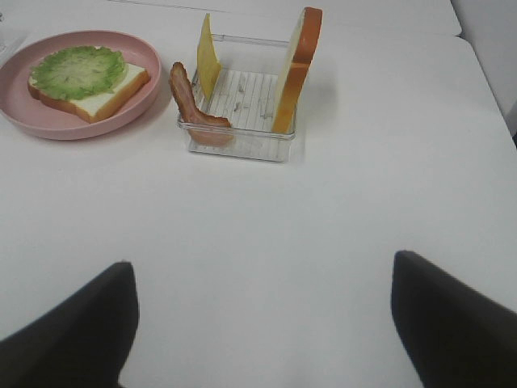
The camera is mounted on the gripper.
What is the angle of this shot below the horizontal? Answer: 52 deg
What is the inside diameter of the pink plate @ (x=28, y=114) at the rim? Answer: 20 cm
